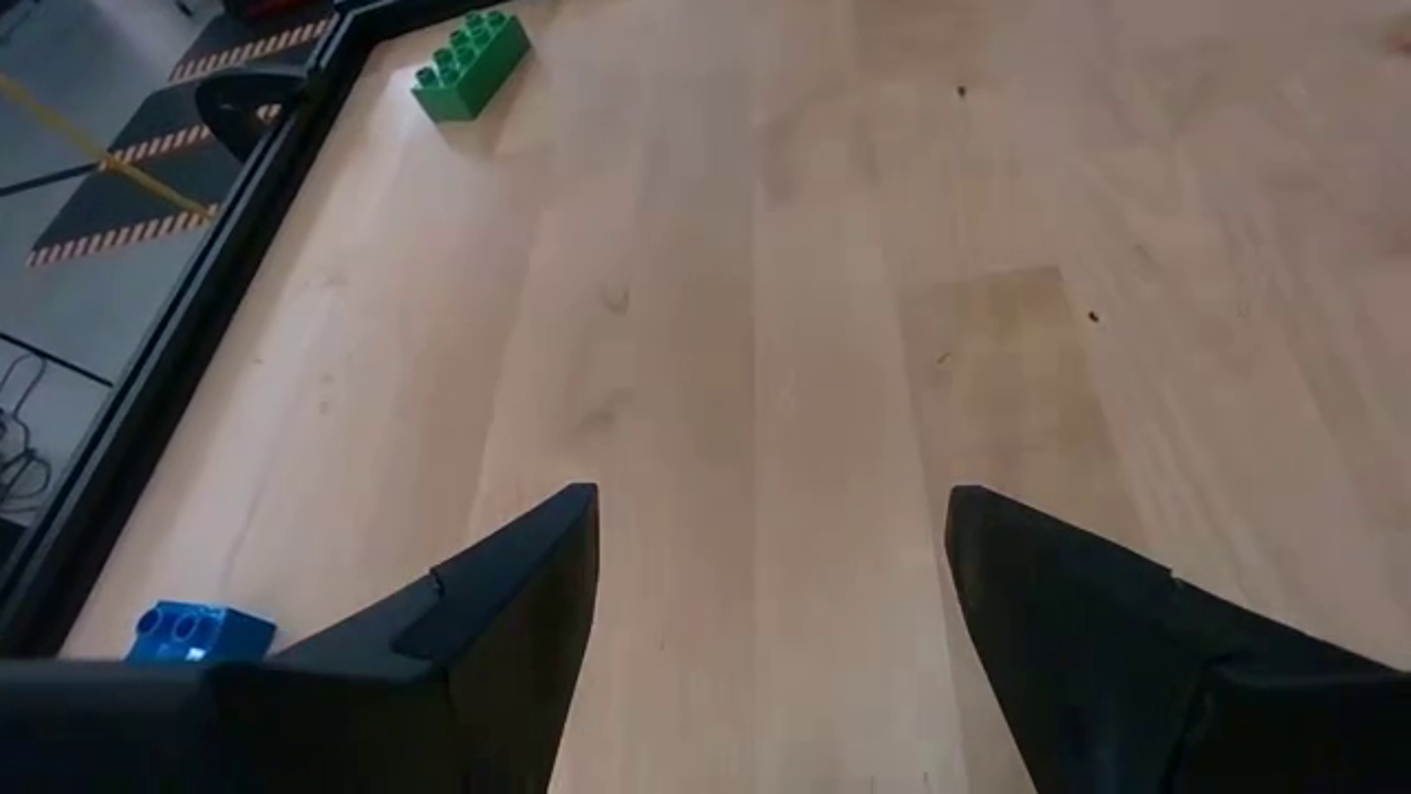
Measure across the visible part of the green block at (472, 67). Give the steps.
Physical span ≈ 3.1 cm
Endpoints: (448, 47), (497, 88)
Span in the image = √((497 − 448)² + (88 − 47)²) = 64 px
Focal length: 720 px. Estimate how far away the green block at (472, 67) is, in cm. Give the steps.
Distance = focal length × physical span / span in the image = 720 × 3.1 / 64 = 34.9 cm
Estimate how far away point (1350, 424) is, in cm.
16.6
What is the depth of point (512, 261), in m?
0.292
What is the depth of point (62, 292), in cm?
225.8
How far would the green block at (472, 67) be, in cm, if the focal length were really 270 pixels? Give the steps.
Distance = focal length × physical span / span in the image = 270 × 3.1 / 64 = 13.1 cm
